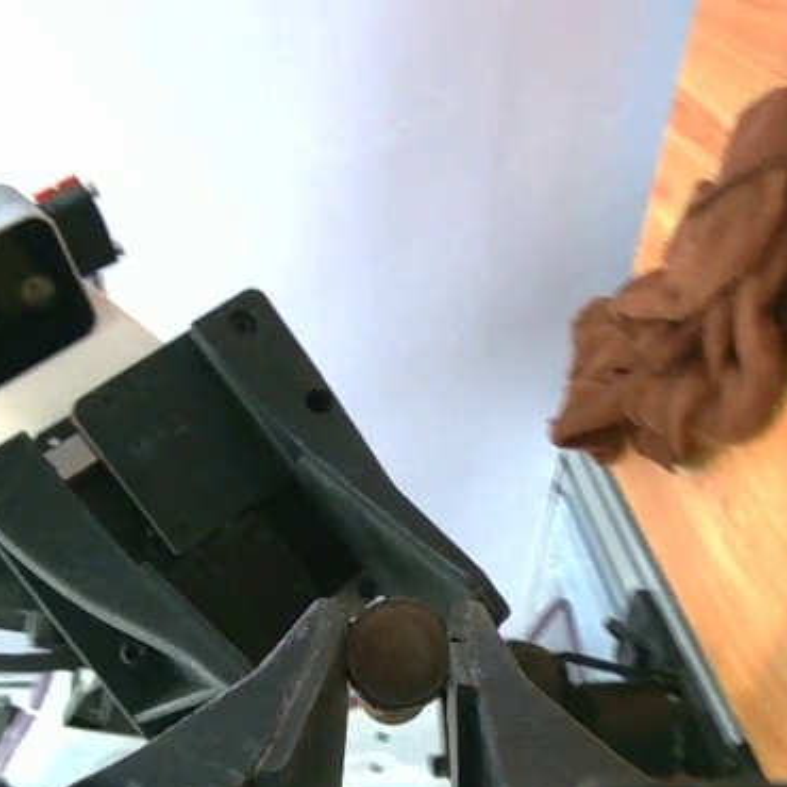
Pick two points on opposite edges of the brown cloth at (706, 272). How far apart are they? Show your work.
Physical size ≈ 20.8 cm
Endpoints: (646, 454), (765, 97)
Apparent size = √((765 − 646)² + (454 − 97)²) = 376 px
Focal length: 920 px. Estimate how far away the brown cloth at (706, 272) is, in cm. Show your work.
Distance from the camera = focal length × physical size / apparent size = 920 × 20.8 / 376 = 50.9 cm
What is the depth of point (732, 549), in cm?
51.2
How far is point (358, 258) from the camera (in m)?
0.68
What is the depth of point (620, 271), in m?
0.70
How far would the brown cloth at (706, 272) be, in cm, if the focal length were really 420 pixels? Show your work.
Distance from the camera = focal length × physical size / apparent size = 420 × 20.8 / 376 = 23.2 cm
